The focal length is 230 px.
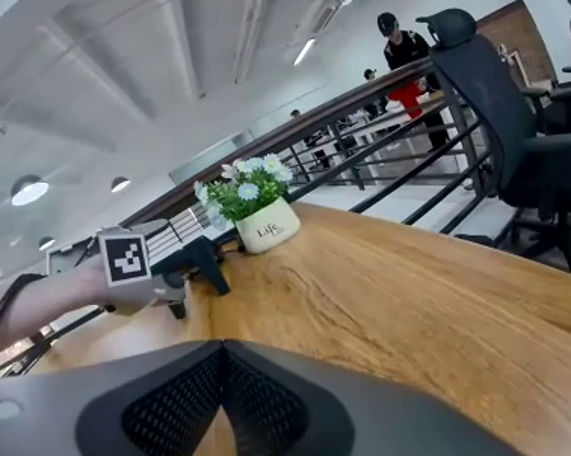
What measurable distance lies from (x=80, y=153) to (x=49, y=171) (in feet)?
2.872

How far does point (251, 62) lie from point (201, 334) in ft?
21.300

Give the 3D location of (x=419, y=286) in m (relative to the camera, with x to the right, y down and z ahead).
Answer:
(0.129, 0.054, 0.211)

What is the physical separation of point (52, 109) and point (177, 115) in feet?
11.209

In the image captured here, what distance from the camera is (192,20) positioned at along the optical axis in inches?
105.33

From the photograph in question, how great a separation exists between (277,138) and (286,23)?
514.1 centimetres

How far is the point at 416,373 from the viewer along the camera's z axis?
0.140 meters

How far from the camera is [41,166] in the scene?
2959 mm

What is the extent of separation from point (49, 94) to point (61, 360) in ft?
13.215

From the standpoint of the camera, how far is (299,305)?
0.266 m

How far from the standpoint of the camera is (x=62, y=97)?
219.4cm

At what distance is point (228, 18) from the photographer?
312.6 centimetres

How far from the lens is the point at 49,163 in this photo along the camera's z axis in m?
3.100

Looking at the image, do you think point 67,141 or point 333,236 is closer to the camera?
point 333,236

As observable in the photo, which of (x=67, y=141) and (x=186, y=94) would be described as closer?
(x=67, y=141)

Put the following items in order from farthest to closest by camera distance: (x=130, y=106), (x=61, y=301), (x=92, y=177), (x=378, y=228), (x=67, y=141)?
(x=92, y=177) → (x=130, y=106) → (x=67, y=141) → (x=378, y=228) → (x=61, y=301)

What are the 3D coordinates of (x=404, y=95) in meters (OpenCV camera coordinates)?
(0.878, -0.908, 1.473)

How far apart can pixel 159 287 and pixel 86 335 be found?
575 millimetres

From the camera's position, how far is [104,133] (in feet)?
13.062

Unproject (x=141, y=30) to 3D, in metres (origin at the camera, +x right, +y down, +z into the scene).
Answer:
(-1.947, -3.013, 2.287)

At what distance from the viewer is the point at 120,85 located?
307.8 centimetres

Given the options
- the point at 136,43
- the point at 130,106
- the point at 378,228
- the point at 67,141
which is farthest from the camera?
the point at 130,106

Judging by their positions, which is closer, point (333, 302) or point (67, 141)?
point (333, 302)
